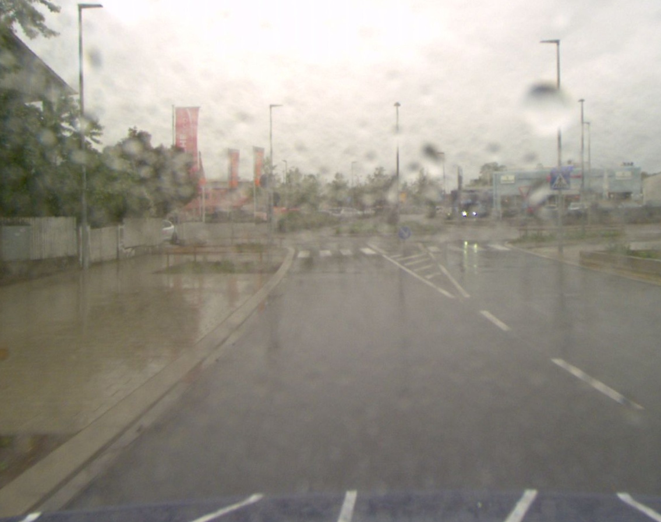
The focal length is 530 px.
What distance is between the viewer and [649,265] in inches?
482

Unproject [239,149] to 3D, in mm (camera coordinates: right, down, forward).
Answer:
(-10705, -13250, 62116)

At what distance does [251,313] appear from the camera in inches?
383

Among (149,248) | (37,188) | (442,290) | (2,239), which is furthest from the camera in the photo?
(149,248)

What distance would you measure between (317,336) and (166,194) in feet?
62.4

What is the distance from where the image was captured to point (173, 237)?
35.0 m

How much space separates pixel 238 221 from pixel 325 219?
10434 mm

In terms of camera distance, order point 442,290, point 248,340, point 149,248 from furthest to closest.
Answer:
point 149,248, point 442,290, point 248,340

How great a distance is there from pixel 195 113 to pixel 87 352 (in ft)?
84.6

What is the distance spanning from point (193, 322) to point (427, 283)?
6076mm

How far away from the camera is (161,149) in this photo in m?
24.2

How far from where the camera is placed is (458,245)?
2658cm

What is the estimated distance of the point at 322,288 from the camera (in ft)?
43.0

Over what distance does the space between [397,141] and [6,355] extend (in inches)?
985

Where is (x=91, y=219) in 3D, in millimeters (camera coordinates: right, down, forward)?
(-7704, -1382, 17441)

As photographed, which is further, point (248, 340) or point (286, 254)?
point (286, 254)

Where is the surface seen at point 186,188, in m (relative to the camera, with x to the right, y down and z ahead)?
(-6.58, -3.38, 24.44)

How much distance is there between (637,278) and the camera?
479 inches

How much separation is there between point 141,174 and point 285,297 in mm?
16170

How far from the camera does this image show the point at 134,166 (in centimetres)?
2672

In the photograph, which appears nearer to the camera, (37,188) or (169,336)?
(169,336)

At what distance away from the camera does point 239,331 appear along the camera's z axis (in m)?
8.23

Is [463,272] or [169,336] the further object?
[463,272]
